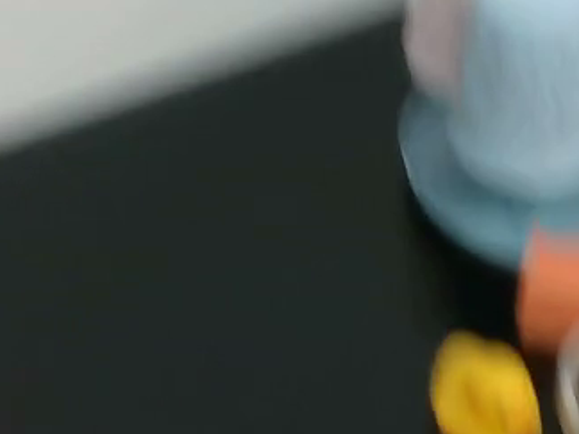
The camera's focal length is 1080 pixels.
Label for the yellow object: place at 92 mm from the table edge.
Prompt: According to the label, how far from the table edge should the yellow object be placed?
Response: The label says it should be placed at 92 mm from the table edge.

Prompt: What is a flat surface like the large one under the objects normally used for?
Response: It is normally used for resting things on.

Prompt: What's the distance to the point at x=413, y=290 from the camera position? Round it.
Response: approximately 56 cm

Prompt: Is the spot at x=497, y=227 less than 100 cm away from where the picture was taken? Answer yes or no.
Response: yes

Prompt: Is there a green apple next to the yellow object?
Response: No, there is no green apple next to the yellow object.

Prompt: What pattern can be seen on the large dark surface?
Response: It looks plain, with no visible pattern.

